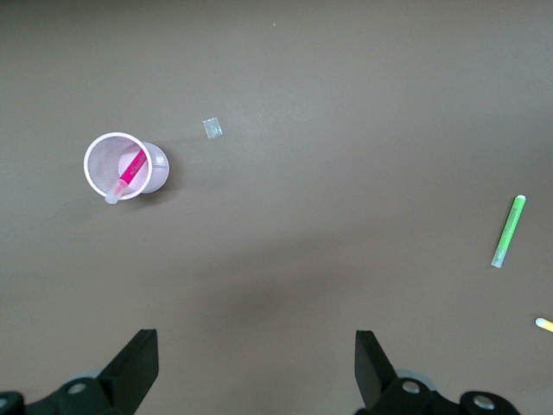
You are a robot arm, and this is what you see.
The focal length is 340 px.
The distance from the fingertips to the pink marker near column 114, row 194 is 356 millimeters.
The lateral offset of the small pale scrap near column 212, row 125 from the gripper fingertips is 98 millimeters to the left.
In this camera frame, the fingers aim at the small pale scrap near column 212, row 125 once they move up.
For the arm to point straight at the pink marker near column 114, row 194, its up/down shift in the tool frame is 59 millimeters up.
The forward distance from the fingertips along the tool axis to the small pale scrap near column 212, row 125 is 389 millimeters.
